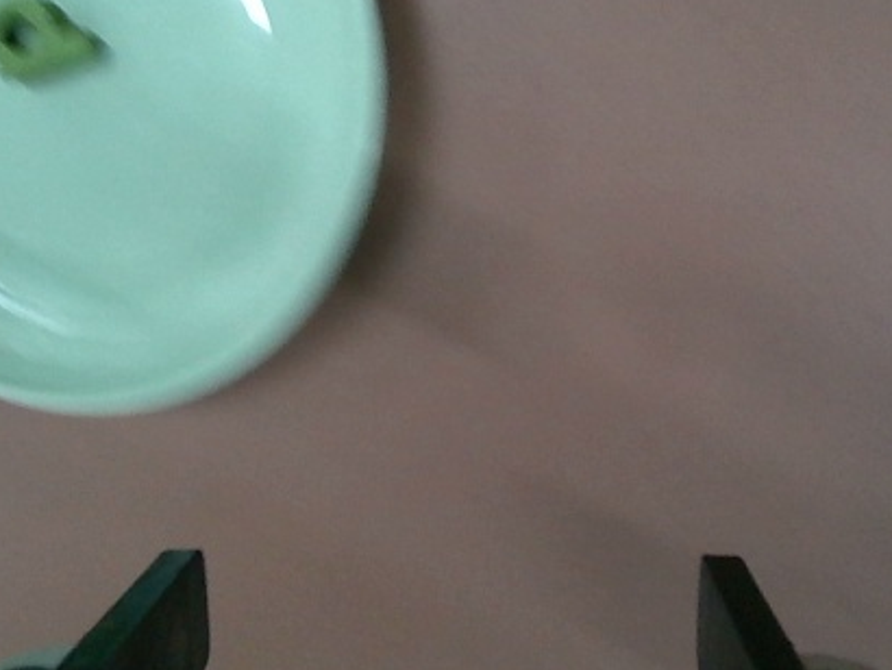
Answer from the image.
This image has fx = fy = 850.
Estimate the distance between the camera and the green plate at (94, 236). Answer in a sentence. Relative to the camera, the green plate at (94, 236) sits at a depth of 266mm.
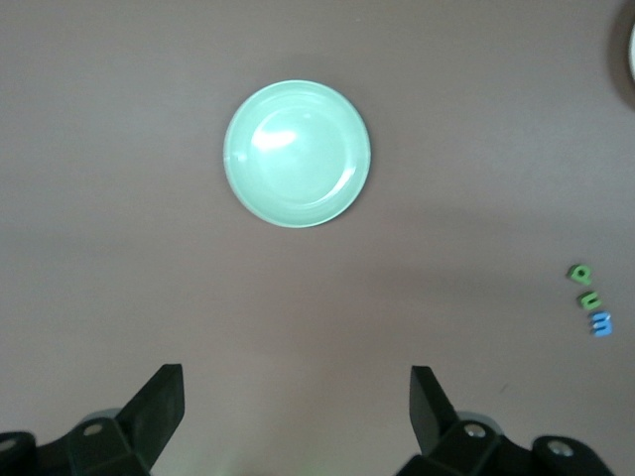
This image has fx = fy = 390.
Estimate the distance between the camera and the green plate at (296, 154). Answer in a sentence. Relative to the camera, the green plate at (296, 154) sits at a depth of 552mm.
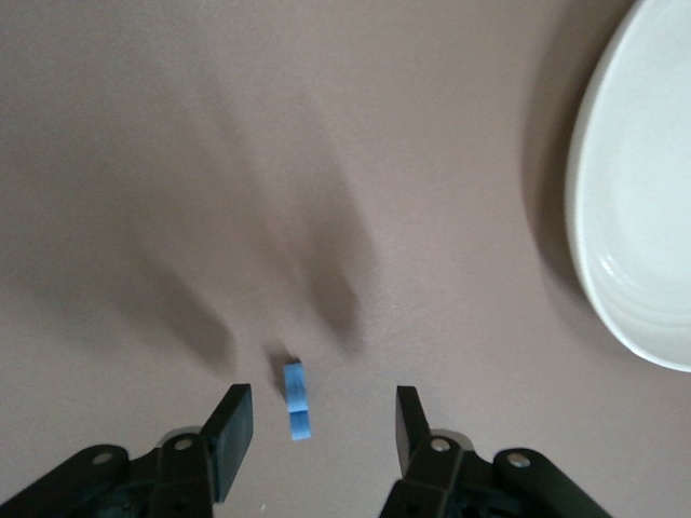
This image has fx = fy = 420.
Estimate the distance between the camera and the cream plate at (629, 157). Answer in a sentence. Relative to the camera, the cream plate at (629, 157) sits at a depth of 182mm.
